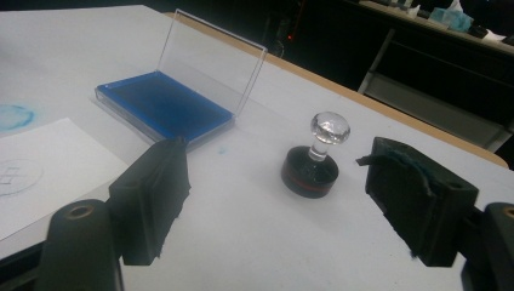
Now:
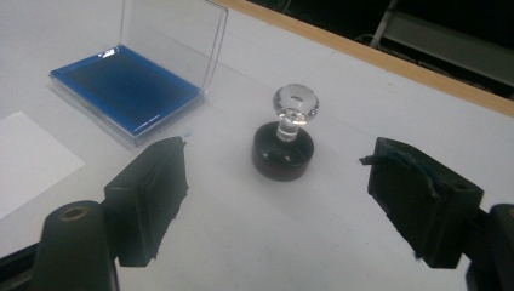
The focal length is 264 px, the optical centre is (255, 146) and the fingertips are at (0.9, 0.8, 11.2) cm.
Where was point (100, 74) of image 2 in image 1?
[141, 92]
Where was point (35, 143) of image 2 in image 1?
[82, 146]
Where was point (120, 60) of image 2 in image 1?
[159, 82]
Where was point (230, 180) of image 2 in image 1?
[265, 193]
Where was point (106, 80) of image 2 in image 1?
[147, 98]
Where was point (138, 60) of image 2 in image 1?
[175, 84]
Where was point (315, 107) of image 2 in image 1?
[346, 132]
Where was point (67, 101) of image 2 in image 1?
[108, 113]
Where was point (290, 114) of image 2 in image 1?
[324, 136]
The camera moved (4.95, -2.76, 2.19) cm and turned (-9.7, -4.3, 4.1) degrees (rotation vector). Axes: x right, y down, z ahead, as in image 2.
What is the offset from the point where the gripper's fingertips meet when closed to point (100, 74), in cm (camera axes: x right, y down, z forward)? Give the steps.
In image 1: (141, 92)
Lens distortion: small
Corrected for the turn = (141, 92) rotated by (9.7, 4.3, -4.1) degrees = (154, 54)
Parallax in x = 154 − 100 = 54 px
Pixels from centre = 154 − 255 = -101 px
Depth = (focal length × move right − pixels from centre × move ahead) / parallax = (264 × 4.95 − (-101) × 2.19) / 54 = (1306.8 − (-221.19)) / 54 = 1527.99 / 54 = 28.3 cm
Right of the camera ≈ -16.9 cm
Down from the camera ≈ -7.8 cm
Offset = (right, down, depth) − fingertips = (-16.9, -7.8, 28.3) − (0.9, 0.8, 11.2) = (-17.8, -8.6, 17.1) cm
Would closing now pinch that exact spot? no
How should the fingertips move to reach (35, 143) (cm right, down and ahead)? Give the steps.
In image 1: (82, 146)
Lens distortion: small
Corrected for the turn = (82, 146) rotated by (9.7, 4.3, -4.1) degrees = (106, 113)
Parallax in x = 106 − 35 = 71 px
Pixels from centre = 106 − 255 = -149 px
Depth = (focal length × move right − pixels from centre × move ahead) / parallax = (264 × 4.95 − (-149) × 2.19) / 71 = (1306.8 − (-326.31)) / 71 = 1633.11 / 71 = 23.0 cm
Right of the camera ≈ -19.4 cm
Down from the camera ≈ -0.2 cm
Offset = (right, down, depth) − fingertips = (-19.4, -0.2, 23.0) − (0.9, 0.8, 11.2) = (-20.3, -1.0, 11.8) cm
Would closing now pinch that exact spot? no
